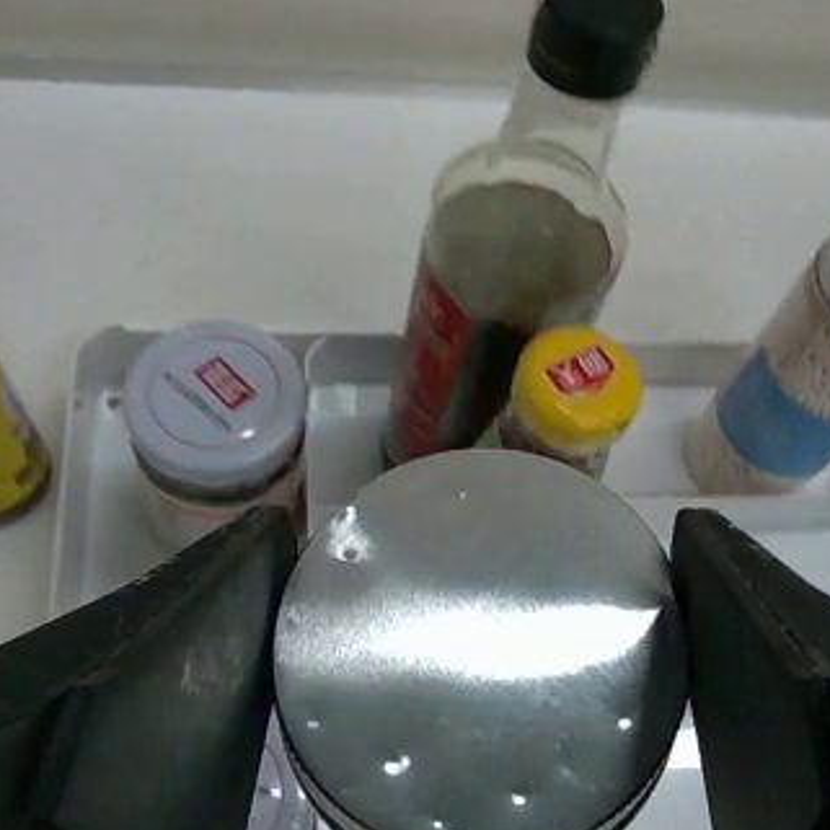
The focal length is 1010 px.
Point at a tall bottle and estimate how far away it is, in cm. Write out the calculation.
Location: (528, 239)
Edge pixels: (431, 199), (626, 236)
Size in the image = √((626 - 431)² + (236 - 199)²) = 198 px
Real size ≈ 6.2 cm
Distance = focal length · real size / size in the image = 1010 · 6.2 / 198 = 31.6 cm
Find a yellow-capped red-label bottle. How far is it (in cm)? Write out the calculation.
Location: (577, 394)
Edge pixels: (514, 374), (637, 415)
Size in the image = √((637 - 514)² + (415 - 374)²) = 130 px
Real size ≈ 3.4 cm
Distance = focal length · real size / size in the image = 1010 · 3.4 / 130 = 26.4 cm
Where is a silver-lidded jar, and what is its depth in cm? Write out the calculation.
Location: (484, 691)
Edge pixels: (328, 827), (641, 514)
Size in the image = √((641 - 328)² + (827 - 514)²) = 443 px
Real size ≈ 5.9 cm
Distance = focal length · real size / size in the image = 1010 · 5.9 / 443 = 13.5 cm
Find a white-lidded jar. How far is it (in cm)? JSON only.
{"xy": [215, 409], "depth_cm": 34.4}
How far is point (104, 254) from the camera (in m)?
0.483
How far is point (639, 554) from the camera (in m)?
0.141
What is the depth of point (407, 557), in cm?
14.1
